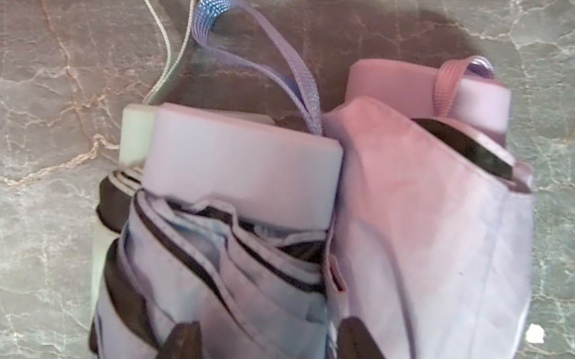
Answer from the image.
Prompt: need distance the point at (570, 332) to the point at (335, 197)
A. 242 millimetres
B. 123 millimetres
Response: B

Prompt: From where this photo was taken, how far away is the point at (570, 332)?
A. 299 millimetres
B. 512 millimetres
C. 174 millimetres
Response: C

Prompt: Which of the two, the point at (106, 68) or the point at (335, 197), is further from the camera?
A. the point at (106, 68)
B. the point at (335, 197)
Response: A

